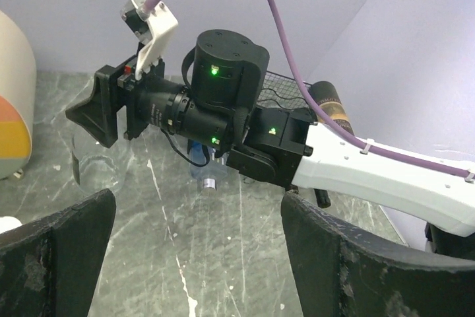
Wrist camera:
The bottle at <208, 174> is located 42 centimeters from the end effector's fingertips.
